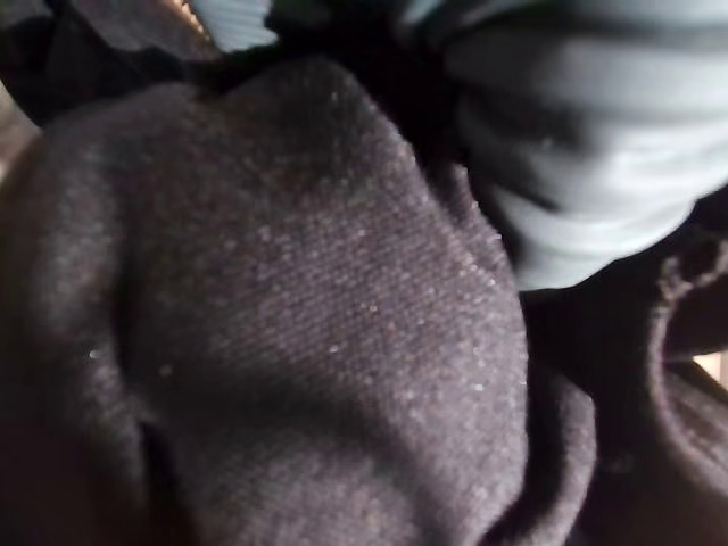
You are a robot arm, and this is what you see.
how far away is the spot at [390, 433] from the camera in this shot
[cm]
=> 5.4 centimetres.
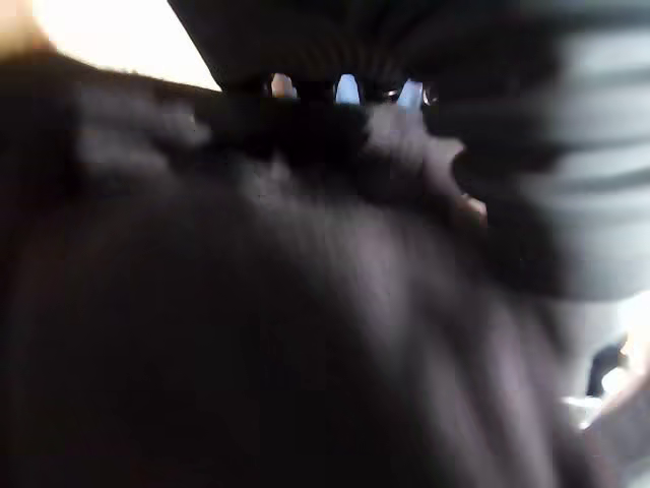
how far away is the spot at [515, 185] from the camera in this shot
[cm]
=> 8.3 centimetres.
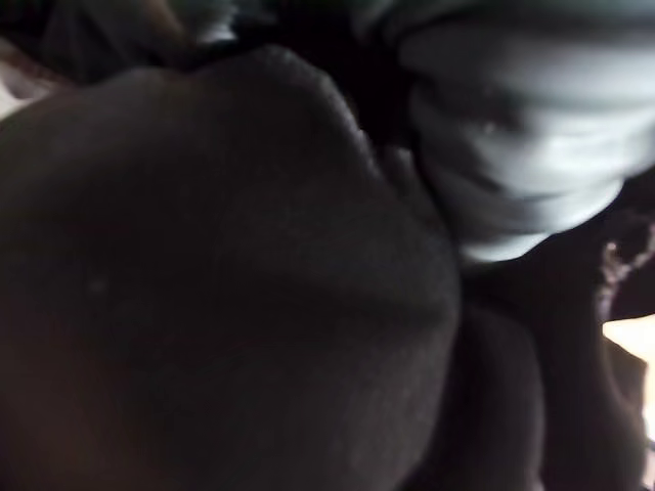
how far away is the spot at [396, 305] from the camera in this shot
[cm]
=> 6.3 centimetres.
